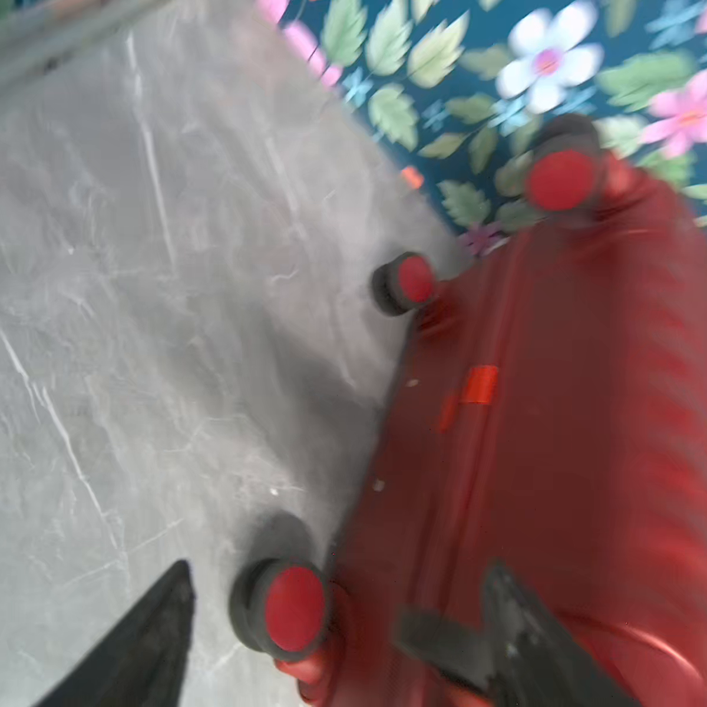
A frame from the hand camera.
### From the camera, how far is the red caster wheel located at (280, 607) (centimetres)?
24.7 cm

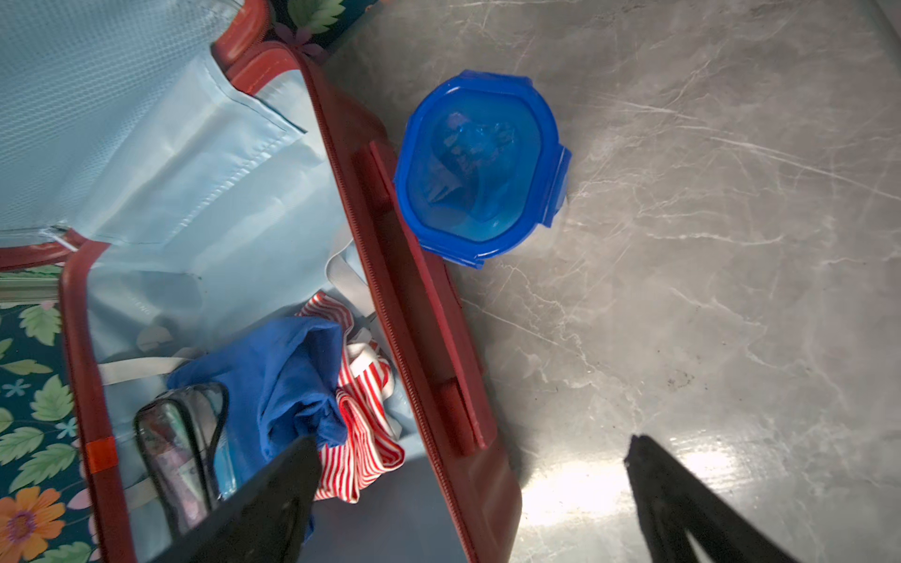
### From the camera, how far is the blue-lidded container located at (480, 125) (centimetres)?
16.1 cm

